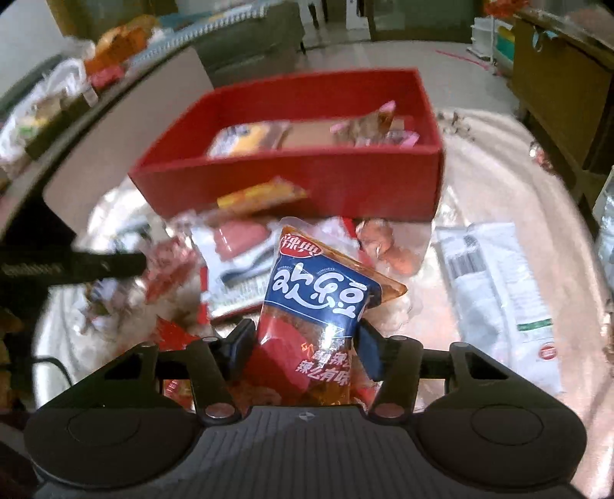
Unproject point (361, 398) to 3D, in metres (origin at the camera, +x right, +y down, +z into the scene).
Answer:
(0.034, 0.086, 0.162)

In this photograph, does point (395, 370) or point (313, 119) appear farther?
point (313, 119)

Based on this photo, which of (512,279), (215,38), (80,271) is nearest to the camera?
(80,271)

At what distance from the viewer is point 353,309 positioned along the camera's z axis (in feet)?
0.414

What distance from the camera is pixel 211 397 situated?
0.201ft

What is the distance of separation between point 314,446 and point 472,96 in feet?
3.791

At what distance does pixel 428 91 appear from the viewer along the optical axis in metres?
0.856

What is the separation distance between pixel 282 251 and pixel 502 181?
0.229 metres

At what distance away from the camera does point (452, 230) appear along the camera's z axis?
7.98 inches

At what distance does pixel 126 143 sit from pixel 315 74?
1.227 ft

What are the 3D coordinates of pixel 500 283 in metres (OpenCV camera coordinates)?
(0.124, 0.015, 0.153)

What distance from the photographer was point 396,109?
30.7 centimetres

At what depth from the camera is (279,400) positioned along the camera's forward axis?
0.113 m

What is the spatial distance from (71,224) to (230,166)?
12.82 inches

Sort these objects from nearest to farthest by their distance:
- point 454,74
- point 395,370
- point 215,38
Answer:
point 395,370, point 215,38, point 454,74

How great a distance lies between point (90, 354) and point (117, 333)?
0.046 meters

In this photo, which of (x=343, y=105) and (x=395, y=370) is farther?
(x=343, y=105)

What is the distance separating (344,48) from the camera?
133.9 cm

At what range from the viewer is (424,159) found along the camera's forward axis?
168 millimetres

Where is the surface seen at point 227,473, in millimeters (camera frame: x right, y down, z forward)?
(-13, 36, 38)

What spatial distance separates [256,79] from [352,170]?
806 millimetres

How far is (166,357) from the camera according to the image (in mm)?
82

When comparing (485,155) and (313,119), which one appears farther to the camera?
(313,119)
